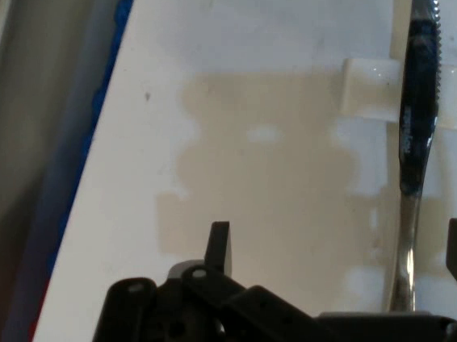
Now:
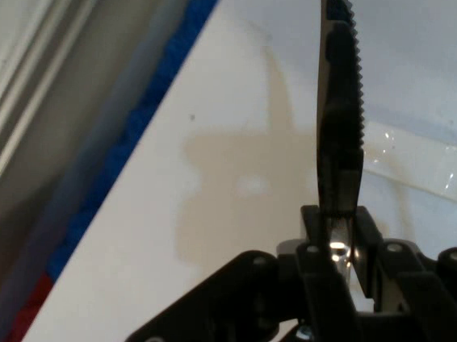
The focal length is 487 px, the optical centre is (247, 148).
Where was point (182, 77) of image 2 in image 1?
[131, 49]
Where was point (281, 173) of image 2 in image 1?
[267, 137]
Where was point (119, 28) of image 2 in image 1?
[51, 6]
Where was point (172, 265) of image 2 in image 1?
[170, 260]
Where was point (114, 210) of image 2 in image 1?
[94, 212]
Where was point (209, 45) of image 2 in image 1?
[154, 5]
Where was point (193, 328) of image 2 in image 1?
on the gripper
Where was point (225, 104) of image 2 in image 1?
[188, 71]
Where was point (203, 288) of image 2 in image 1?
on the gripper
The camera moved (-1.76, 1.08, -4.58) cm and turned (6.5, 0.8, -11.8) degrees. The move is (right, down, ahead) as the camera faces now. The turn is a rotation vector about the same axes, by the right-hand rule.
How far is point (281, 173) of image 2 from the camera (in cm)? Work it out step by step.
Same point in image 1: (267, 137)
Lens distortion: small
Without the rotation = (267, 137) rotated by (-6.5, -0.8, 11.8) degrees = (256, 196)
Disparity in x = 256 - 281 = -25 px
Pixels from centre = 256 - 247 = 9 px
Depth = (focal length * move right - pixels from centre * move ahead) / disparity = (487 * (-1.76) - 9 * (-4.58)) / (-25) = (-857.12 - (-41.22)) / (-25) = -815.9 / (-25) = 32.6 cm
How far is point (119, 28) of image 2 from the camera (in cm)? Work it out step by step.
Same point in image 1: (51, 6)
Lens distortion: small
Without the rotation = (51, 6) rotated by (-6.5, -0.8, 11.8) degrees = (76, 27)
Disparity in x = 76 - 119 = -43 px
Pixels from centre = 76 - 247 = -171 px
Depth = (focal length * move right - pixels from centre * move ahead) / disparity = (487 * (-1.76) - (-171) * (-4.58)) / (-43) = (-857.12 - 783.18) / (-43) = -1640.3 / (-43) = 38.1 cm
